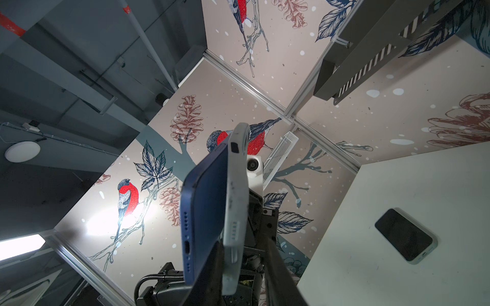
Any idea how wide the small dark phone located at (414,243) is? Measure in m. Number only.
0.070

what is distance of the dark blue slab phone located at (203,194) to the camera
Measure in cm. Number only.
9.5

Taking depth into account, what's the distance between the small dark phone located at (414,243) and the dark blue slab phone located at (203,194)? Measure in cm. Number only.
54.3

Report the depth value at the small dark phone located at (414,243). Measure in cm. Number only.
39.7

